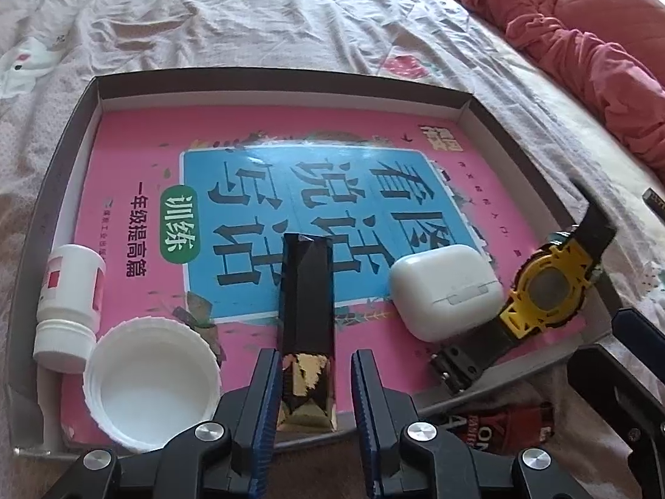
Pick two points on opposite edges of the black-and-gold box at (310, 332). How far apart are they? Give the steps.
Real span ≈ 2.1 cm
Opposite edges: (278, 332), (334, 332)
Span in pixels = 334 − 278 = 56 px
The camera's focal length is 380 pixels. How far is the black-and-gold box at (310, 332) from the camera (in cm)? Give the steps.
Depth = focal length × real span / span in pixels = 380 × 2.1 / 56 = 14.2 cm
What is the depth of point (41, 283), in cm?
12.2
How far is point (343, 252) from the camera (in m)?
0.187
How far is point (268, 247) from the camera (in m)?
0.179
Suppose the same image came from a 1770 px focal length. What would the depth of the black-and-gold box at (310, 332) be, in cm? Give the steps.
Depth = focal length × real span / span in pixels = 1770 × 2.1 / 56 = 66.4 cm
